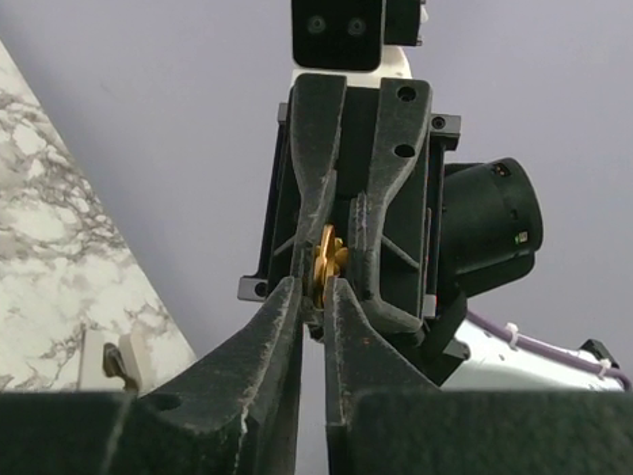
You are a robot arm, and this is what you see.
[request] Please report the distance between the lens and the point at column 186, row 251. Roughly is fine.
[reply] About 32 inches.
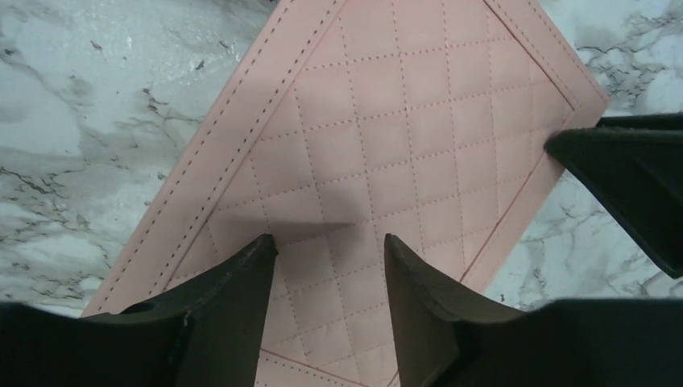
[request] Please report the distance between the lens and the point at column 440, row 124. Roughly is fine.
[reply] About 6 inches.
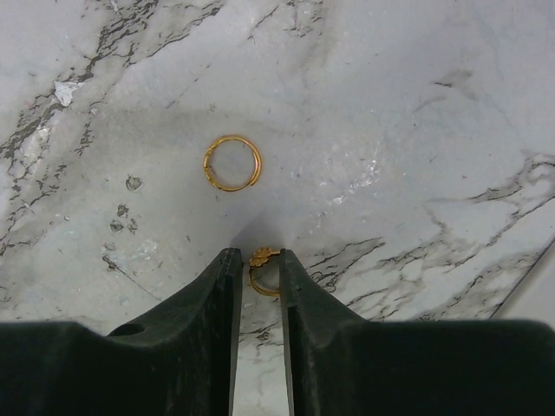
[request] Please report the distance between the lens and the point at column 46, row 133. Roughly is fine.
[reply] About 5 inches.
